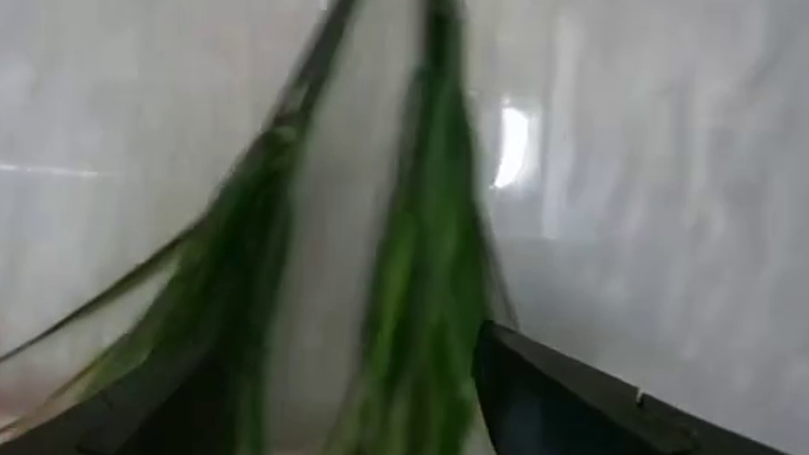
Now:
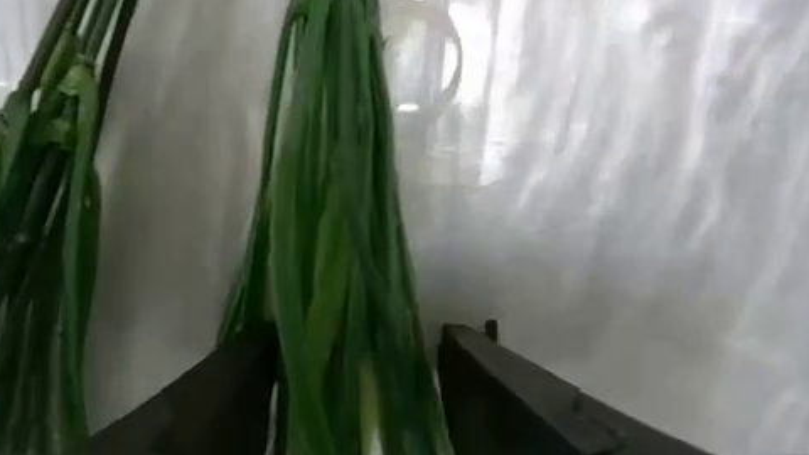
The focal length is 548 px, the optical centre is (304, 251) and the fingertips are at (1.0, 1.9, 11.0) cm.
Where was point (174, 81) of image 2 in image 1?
[340, 145]
